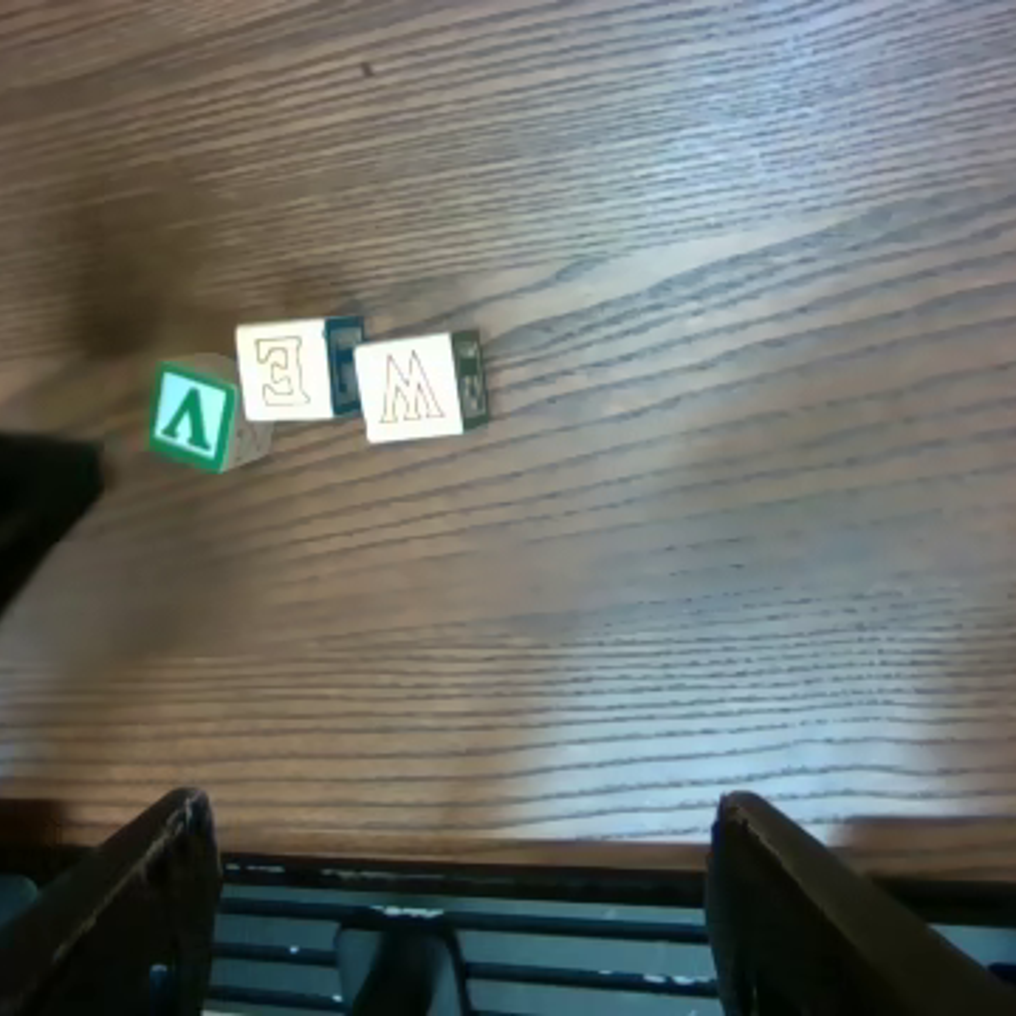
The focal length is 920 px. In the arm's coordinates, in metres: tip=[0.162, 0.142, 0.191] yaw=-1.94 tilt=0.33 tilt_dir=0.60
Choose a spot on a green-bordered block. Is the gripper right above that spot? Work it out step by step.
Green-bordered block: at (204, 436)
Spot straight below the gripper: (637, 465)
Error right in the picture ≈ -0.135 m
Error up in the picture ≈ 0.006 m
Picture right, in the arm's axes = (cos(yaw), sin(yaw)) = (cos(-1.94), sin(-1.94)) = (-0.361, -0.933)
Picture up, in the arm's axes = (-sin(yaw), cos(yaw)) = (0.933, -0.361)
Move = error right × picture right + error up × picture up = -0.135 × (-0.361, -0.933) + 0.006 × (0.933, -0.361) = (0.054, 0.124) m
Target = tip + move = (0.162, 0.142) + (0.054, 0.124) = (0.216, 0.266) m
Distance to move = √(0.054² + 0.124²) = 0.135 m
Lined up (within 0.02 m)? 0.135 ≥ 0.02, so no
